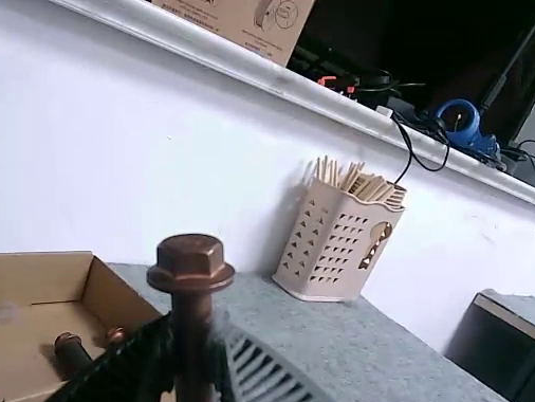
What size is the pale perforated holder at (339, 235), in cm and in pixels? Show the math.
Real span ~ 15.6 cm
Edge pixels: (315, 300), (356, 198)
Span in pixels = sqrt((356 - 315)**2 + (300 - 198)**2) = 110 px
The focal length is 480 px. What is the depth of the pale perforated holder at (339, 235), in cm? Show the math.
Distance from the camera = focal length * real span / span in pixels = 480 * 15.6 / 110 = 68.1 cm
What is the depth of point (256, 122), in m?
0.58
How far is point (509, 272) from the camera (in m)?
1.18
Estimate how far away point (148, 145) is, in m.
0.51
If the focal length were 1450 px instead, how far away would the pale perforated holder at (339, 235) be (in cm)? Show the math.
Distance from the camera = focal length * real span / span in pixels = 1450 * 15.6 / 110 = 205.6 cm
